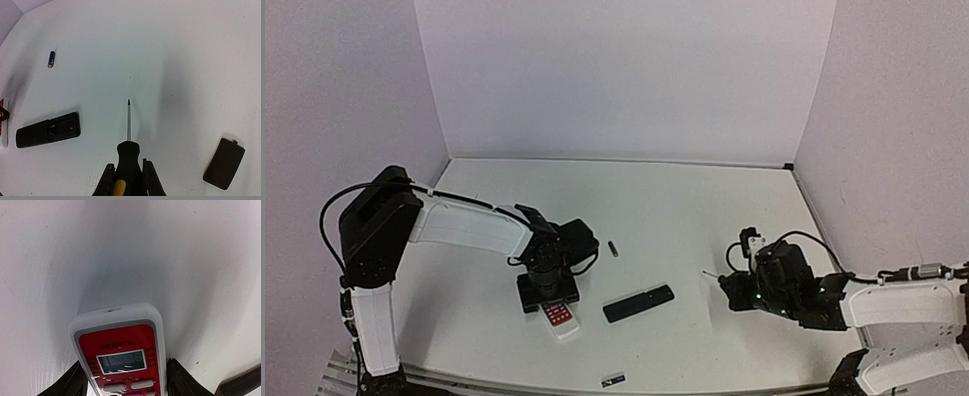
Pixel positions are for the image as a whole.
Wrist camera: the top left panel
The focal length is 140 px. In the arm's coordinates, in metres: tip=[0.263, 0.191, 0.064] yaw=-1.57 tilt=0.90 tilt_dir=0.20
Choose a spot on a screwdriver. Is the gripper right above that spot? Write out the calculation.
Screwdriver: at (129, 156)
Spot straight below the gripper: (126, 169)
Error right in the image ≈ 0.004 m
Error up in the image ≈ 0.010 m
Image right, in the arm's axes = (cos(yaw), sin(yaw)) = (cos(-1.57), sin(-1.57)) = (0.001, -1.000)
Image up, in the arm's axes = (-sin(yaw), cos(yaw)) = (1.000, 0.001)
Move = error right × image right + error up × image up = 0.004 × (0.001, -1.000) + 0.010 × (1.000, 0.001) = (0.010, -0.004) m
Goal = tip + move = (0.263, 0.191) + (0.010, -0.004) = (0.273, 0.187) m
Length of the move = √(0.010² + (-0.004)²) = 0.011 m
Lined up (within 0.02 m)? 0.011 < 0.02, so yes
